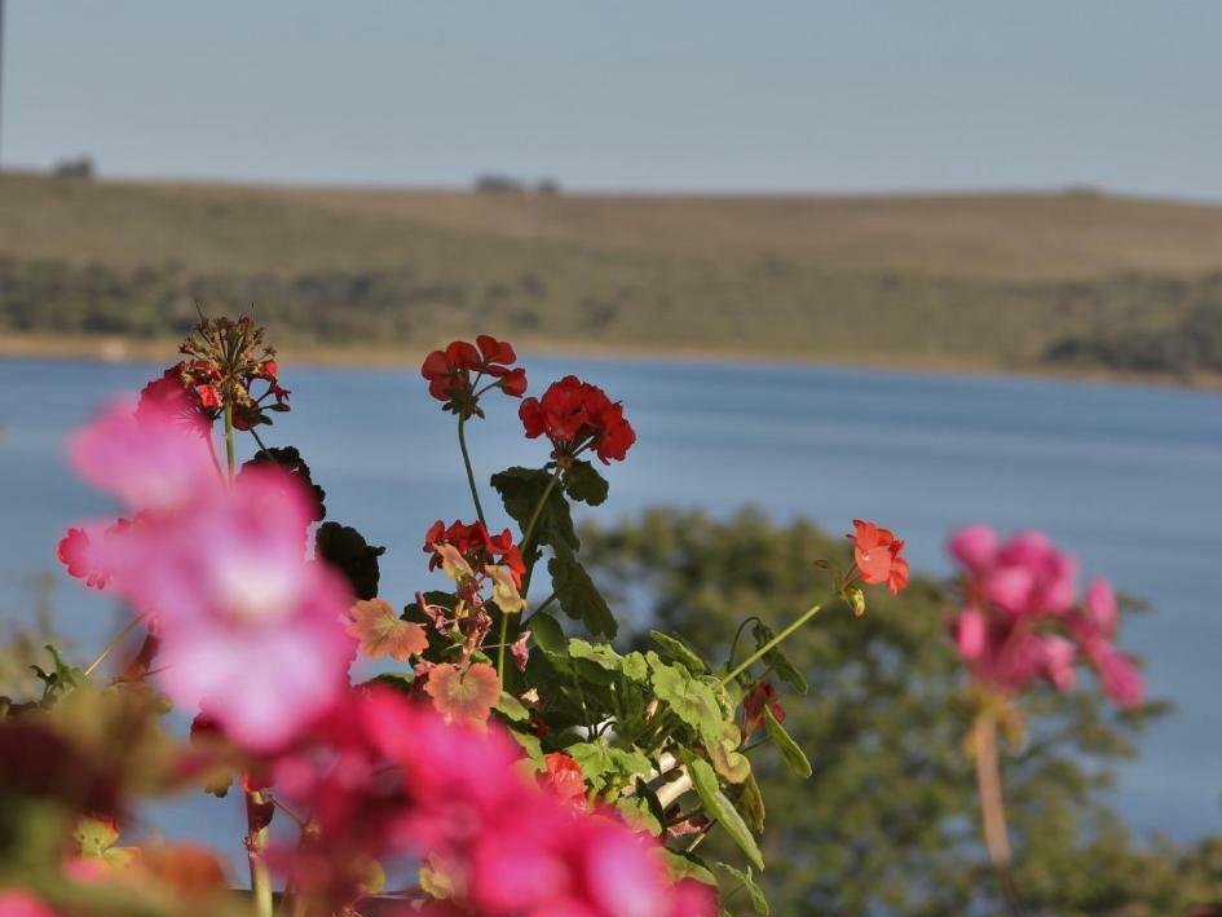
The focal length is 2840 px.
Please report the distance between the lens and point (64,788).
0.780 m
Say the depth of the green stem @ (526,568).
1.749 m
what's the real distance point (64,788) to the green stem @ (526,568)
0.972 m
